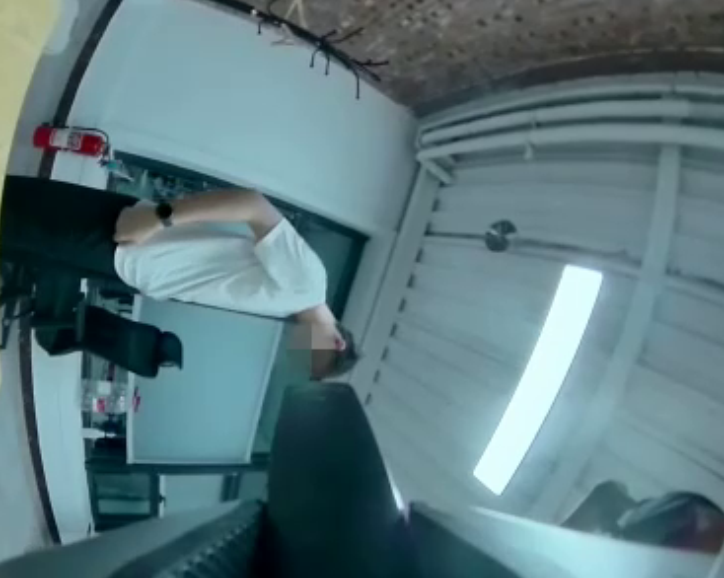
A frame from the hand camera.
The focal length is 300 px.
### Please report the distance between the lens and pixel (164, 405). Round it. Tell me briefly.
Depth: 2.1 meters.

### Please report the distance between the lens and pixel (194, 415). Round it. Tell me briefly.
Depth: 2.2 meters.

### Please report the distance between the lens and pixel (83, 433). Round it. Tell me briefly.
Depth: 1.6 meters.

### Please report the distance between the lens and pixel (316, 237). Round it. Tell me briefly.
Depth: 2.8 meters.

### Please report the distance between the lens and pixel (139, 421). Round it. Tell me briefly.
Depth: 2.0 meters.

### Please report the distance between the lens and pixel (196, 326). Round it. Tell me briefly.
Depth: 2.2 meters.

